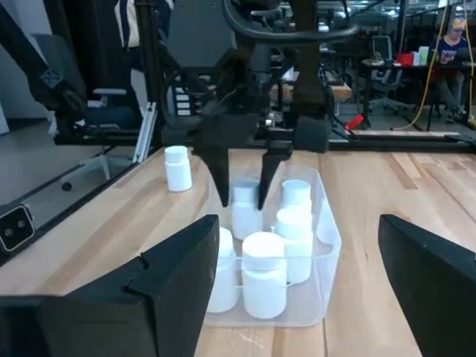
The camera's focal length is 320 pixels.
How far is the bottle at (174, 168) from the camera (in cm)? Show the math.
Physical span ≈ 3.9 cm
Opposite edges: (165, 170), (190, 167)
Span in pixels = √((190 - 165)² + (170 - 167)²) = 25 px
Depth = focal length × physical span / span in pixels = 320 × 3.9 / 25 = 49.9 cm
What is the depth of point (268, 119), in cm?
33.1
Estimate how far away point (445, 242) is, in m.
0.08
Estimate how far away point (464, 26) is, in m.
3.05
